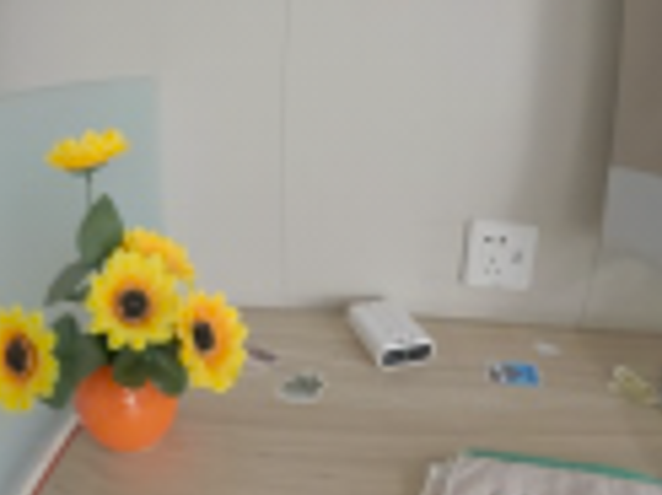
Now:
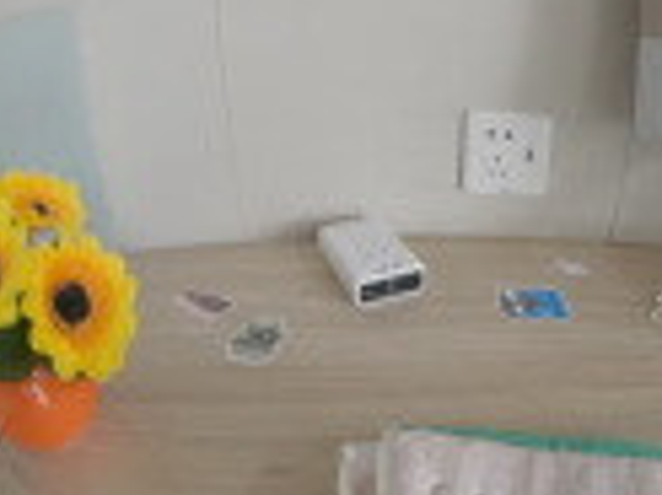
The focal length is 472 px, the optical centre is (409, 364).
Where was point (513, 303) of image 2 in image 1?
[499, 374]
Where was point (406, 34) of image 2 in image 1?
[431, 155]
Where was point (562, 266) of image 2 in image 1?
[538, 346]
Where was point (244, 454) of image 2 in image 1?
[300, 465]
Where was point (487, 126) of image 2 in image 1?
[485, 233]
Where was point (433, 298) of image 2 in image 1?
[438, 366]
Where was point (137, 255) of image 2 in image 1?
hidden
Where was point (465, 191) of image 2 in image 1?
[465, 283]
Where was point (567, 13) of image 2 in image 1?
[556, 142]
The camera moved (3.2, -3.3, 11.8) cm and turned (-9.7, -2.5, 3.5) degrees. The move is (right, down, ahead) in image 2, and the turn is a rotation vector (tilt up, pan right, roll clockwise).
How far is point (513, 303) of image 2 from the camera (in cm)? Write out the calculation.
Same point in image 1: (499, 374)
Lens distortion: small
Without the rotation = (499, 374) rotated by (9.7, 2.5, -3.5) degrees = (520, 287)
Disparity in y = 287 - 303 = -16 px
Pixels from centre = 287 - 364 = -77 px
Depth = (focal length * move down - pixels from centre * move ahead) / disparity = (472 * (-3.3) - (-77) * 11.8) / (-16) = (-1557.6 - (-908.6)) / (-16) = -649 / (-16) = 40.6 cm
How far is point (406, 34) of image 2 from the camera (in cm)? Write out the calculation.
Same point in image 1: (431, 155)
Lens distortion: too large to triangulate
Estimated depth ≈ 34.9 cm
